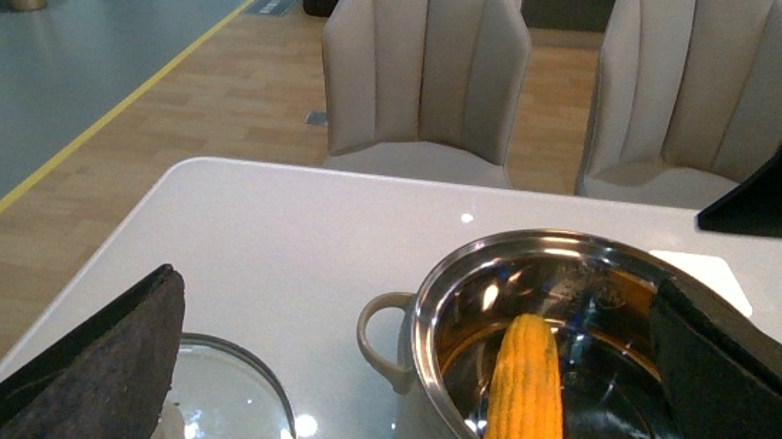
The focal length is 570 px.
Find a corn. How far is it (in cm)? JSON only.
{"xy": [523, 434], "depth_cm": 37.7}
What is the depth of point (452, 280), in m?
0.428
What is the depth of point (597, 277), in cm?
45.5
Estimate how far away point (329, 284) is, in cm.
62.7
